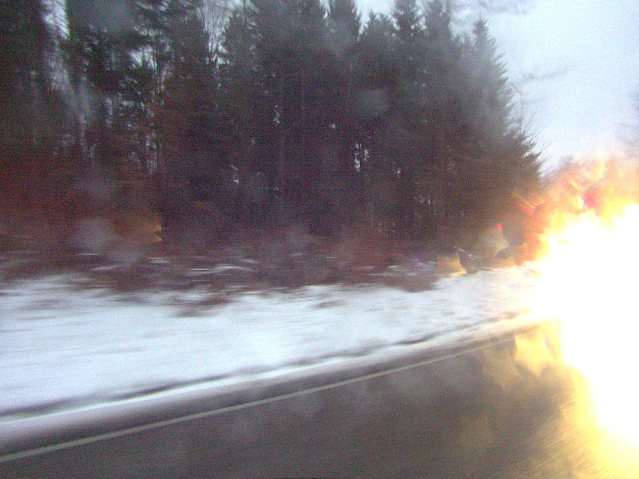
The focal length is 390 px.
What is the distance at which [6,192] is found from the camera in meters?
20.1

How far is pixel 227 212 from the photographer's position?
22606 mm

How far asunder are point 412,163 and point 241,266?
13229 millimetres

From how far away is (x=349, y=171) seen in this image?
3679 cm

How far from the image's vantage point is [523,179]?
28.5m

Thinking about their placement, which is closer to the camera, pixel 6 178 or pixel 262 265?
pixel 262 265

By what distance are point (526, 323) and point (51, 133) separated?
77.9 feet

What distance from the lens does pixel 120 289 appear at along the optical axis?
8288 millimetres

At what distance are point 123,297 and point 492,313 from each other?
29.4ft

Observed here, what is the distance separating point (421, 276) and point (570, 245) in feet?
14.2

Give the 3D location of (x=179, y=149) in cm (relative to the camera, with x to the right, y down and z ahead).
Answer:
(-522, -324, 1458)

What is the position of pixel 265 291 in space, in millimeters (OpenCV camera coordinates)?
(-1550, 1441, 11201)

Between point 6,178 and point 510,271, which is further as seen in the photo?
point 6,178

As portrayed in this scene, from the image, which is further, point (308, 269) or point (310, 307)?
point (308, 269)

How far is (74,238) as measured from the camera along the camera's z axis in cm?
1291

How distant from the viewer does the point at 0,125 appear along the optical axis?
16325 mm

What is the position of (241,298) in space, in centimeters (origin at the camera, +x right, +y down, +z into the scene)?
(-210, 154, 1053)

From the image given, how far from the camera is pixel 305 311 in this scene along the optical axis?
30.1 feet

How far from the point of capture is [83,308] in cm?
752

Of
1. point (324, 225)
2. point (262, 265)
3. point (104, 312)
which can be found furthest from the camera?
point (324, 225)

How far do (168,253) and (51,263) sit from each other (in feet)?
11.5

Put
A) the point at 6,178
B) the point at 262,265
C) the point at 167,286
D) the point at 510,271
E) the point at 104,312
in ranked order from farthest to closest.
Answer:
the point at 6,178
the point at 510,271
the point at 262,265
the point at 167,286
the point at 104,312

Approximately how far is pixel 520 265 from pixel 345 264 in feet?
39.4
